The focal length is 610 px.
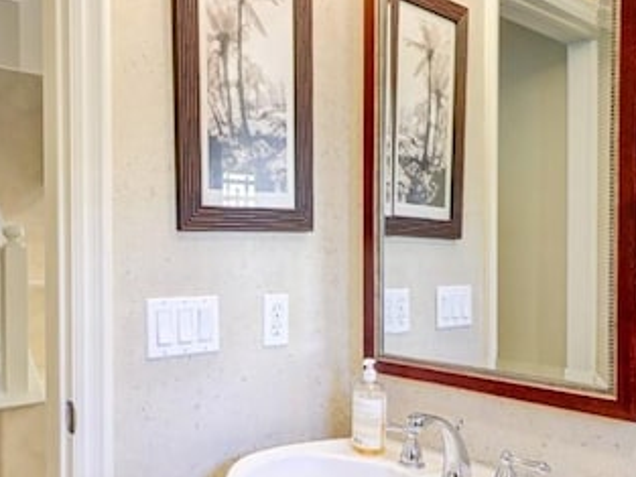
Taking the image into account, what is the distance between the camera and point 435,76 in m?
1.41

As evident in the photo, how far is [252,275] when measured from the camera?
4.27 ft

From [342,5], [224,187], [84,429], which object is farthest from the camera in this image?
[342,5]

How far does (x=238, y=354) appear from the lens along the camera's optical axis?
127cm

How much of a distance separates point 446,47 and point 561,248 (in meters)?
0.51

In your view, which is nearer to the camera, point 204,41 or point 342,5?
point 204,41

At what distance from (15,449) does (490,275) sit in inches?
70.3

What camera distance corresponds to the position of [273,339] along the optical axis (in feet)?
4.37

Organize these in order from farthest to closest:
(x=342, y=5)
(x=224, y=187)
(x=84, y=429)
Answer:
(x=342, y=5), (x=224, y=187), (x=84, y=429)

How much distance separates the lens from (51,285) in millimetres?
1105

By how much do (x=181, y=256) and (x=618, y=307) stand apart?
0.77 meters

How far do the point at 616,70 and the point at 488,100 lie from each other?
27 centimetres

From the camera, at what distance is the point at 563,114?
3.93 ft

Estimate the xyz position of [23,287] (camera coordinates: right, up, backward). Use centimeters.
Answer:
(-114, -19, -220)

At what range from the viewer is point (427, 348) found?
137 cm

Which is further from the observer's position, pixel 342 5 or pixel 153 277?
pixel 342 5

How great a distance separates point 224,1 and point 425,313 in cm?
79

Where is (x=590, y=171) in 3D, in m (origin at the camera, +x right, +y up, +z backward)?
(0.46, 0.11, -1.14)

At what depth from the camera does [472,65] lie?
1.37 metres

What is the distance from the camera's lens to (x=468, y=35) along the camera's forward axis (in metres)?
1.37

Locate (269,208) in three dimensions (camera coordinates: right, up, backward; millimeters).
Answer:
(-112, 64, -1321)

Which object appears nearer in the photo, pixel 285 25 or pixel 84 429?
pixel 84 429

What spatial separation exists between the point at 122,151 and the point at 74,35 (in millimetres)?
224
